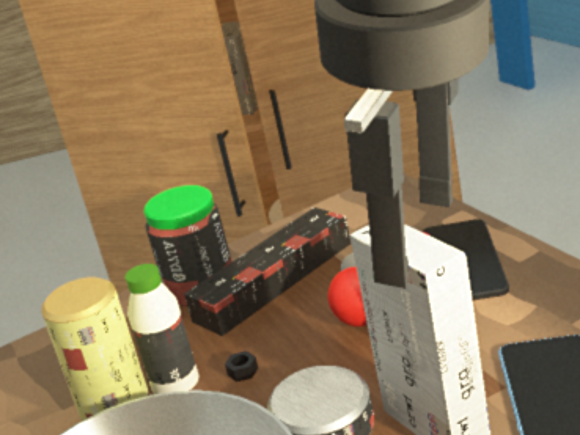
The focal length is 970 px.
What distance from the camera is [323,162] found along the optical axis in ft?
6.14

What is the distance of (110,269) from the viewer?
189.8 centimetres

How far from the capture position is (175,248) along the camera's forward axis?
38.81 inches

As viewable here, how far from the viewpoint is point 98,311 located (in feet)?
2.71

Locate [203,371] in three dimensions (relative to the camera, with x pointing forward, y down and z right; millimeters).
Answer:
(923, 145, -82)

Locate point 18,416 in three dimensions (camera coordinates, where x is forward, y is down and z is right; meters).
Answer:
(0.918, 0.187, -0.255)

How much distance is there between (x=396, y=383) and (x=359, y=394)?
0.03 metres

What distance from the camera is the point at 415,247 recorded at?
0.71 metres

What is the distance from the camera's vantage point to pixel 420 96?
513mm

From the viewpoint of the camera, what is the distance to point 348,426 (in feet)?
2.54

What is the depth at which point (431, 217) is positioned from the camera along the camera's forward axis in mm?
1093
